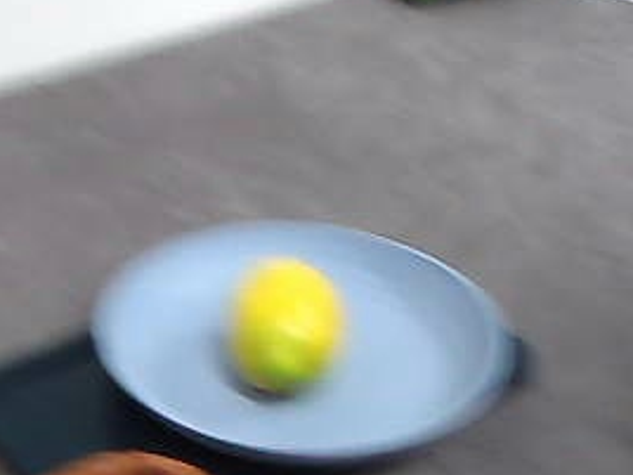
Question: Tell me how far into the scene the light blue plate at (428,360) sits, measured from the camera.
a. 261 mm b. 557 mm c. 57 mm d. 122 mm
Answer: b

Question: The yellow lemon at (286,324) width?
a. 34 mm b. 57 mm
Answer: b

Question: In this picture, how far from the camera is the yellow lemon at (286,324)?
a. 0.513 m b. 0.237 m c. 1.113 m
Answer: a

